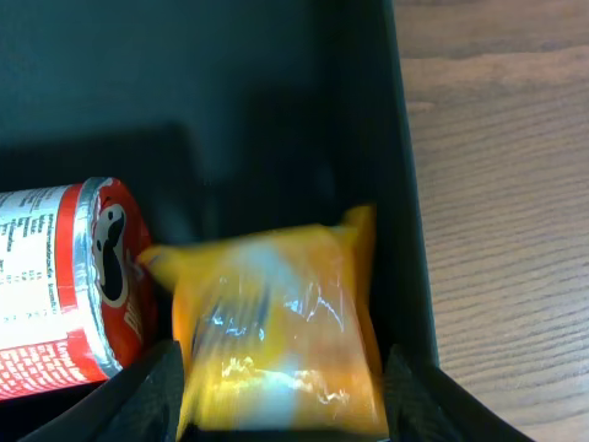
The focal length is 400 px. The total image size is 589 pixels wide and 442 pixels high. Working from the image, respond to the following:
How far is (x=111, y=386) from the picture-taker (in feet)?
0.224

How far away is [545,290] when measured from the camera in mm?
201

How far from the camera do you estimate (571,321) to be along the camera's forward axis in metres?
0.204

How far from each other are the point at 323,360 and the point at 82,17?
163 mm

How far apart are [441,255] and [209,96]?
0.424 feet

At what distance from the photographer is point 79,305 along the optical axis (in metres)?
0.099

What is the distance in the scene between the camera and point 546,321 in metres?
0.202

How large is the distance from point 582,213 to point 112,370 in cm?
22.2

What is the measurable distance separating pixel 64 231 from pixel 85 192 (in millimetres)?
14

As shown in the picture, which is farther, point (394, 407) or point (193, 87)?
point (193, 87)

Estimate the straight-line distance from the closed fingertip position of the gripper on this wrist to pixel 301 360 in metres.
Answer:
0.016

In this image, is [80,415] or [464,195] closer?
[80,415]

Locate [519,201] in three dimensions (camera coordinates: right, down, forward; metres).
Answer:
(0.110, -0.009, 0.198)

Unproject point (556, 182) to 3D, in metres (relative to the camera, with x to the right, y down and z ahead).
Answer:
(0.130, -0.019, 0.201)

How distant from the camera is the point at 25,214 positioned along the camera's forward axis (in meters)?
0.101

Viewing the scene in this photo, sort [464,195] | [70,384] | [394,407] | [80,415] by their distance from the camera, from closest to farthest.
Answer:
1. [80,415]
2. [394,407]
3. [70,384]
4. [464,195]

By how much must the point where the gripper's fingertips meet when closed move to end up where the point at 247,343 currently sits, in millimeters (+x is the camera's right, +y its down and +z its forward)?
(-9, 0, 15)

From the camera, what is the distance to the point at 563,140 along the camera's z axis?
201 mm

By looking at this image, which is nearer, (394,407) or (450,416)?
(450,416)

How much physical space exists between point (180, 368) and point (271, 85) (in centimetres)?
12.4

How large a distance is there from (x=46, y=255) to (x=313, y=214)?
0.108 meters

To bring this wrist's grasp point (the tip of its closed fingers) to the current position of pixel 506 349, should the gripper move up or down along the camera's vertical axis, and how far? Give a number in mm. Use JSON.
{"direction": "down", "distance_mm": 29}

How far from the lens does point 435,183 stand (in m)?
0.191

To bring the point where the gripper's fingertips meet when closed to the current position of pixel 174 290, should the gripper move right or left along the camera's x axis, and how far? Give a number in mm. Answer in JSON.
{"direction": "left", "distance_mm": 31}

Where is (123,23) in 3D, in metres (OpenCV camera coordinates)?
(-0.071, -0.082, 0.163)

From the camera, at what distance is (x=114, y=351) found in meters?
0.108

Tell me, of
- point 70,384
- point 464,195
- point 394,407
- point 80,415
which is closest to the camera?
point 80,415
